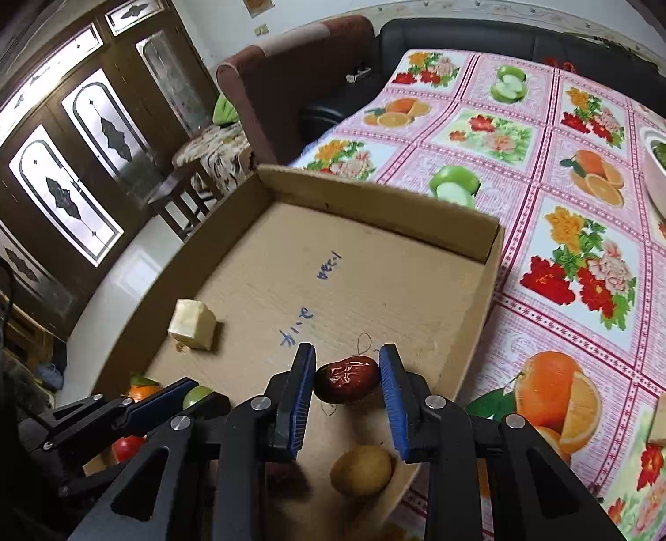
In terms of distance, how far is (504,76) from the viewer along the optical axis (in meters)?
0.240

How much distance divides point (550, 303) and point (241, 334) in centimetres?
20.0

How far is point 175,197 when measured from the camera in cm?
134.5

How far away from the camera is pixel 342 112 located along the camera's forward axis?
102.5 centimetres

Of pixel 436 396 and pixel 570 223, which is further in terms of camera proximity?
pixel 570 223

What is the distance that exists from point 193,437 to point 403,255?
153 mm

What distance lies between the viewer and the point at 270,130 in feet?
3.643

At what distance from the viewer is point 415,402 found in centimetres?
7.6

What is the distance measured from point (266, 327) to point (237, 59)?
3.830ft

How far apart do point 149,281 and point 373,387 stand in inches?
87.52

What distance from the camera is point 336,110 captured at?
103.0 centimetres

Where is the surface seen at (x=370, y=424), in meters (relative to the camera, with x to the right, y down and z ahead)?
(0.018, 0.077, 0.120)

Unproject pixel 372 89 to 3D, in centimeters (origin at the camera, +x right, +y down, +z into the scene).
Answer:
(17.6, -87.4, 109.5)

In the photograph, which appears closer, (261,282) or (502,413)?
(502,413)

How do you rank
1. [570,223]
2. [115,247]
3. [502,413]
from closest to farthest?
[502,413] → [570,223] → [115,247]

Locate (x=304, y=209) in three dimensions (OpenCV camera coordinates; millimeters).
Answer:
(-24, -52, 227)

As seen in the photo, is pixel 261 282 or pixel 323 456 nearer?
pixel 323 456

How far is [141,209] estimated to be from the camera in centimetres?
234.5

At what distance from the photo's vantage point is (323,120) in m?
1.080

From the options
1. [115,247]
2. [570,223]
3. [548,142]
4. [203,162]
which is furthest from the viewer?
[115,247]

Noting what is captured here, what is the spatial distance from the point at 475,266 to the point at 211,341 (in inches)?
7.10

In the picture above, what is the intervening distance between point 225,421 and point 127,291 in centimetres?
248.3

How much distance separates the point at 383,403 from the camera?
0.124 m
